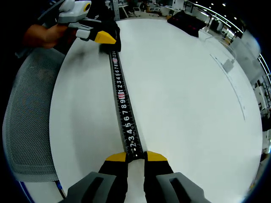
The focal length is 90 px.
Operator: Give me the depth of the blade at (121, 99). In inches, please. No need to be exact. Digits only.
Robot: 5
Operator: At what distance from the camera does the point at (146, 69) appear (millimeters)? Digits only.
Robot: 168
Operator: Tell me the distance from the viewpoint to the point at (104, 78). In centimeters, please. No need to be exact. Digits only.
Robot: 17
